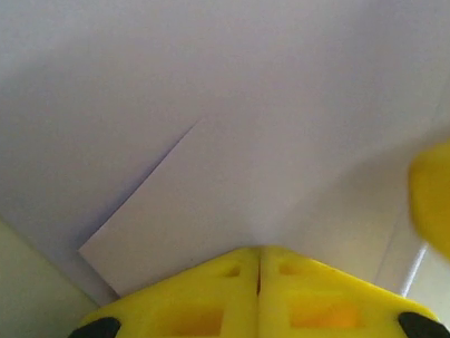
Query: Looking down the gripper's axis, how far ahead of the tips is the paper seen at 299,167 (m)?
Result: 0.013
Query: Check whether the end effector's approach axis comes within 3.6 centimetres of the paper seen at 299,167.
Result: yes
